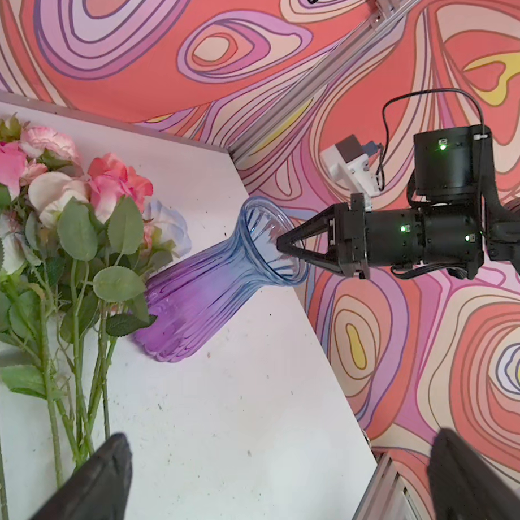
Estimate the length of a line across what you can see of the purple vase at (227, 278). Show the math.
Real size ≈ 23.0 cm
Edge pixels: (143, 348), (292, 226)
Apparent size = sqrt((292 - 143)^2 + (348 - 226)^2) = 193 px
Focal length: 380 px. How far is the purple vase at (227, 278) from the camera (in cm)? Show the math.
Depth = focal length * real size / apparent size = 380 * 23.0 / 193 = 45.3 cm
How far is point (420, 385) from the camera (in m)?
0.766
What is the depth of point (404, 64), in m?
0.763
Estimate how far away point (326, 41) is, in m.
0.786
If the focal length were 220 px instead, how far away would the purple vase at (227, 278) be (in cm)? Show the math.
Depth = focal length * real size / apparent size = 220 * 23.0 / 193 = 26.2 cm
